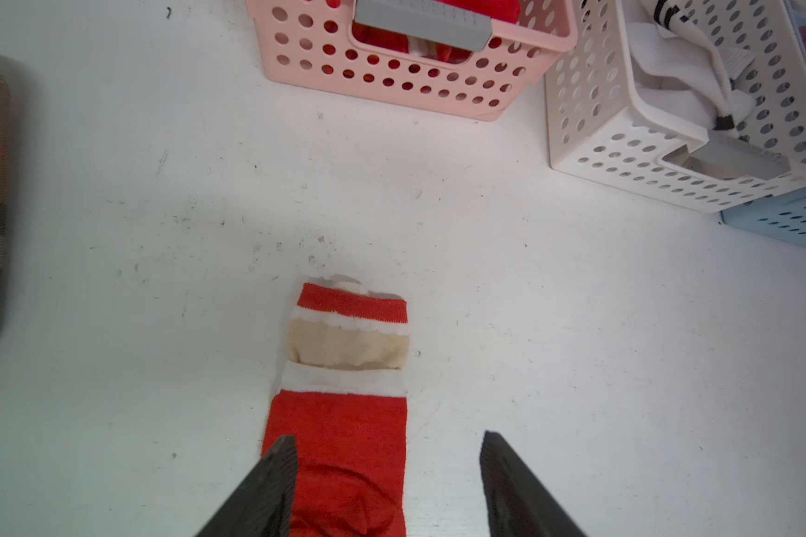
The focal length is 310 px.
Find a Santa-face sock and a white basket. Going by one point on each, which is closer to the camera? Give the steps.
Santa-face sock: at (339, 402), depth: about 18.4 cm
White basket: at (611, 135), depth: about 23.1 cm
Compare the depths: 18.4 < 23.1
Closer to the camera: Santa-face sock
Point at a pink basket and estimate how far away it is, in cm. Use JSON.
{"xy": [311, 53], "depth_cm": 20.5}
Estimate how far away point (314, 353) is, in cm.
18.6
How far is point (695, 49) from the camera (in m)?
0.265
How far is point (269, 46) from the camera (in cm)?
20.1
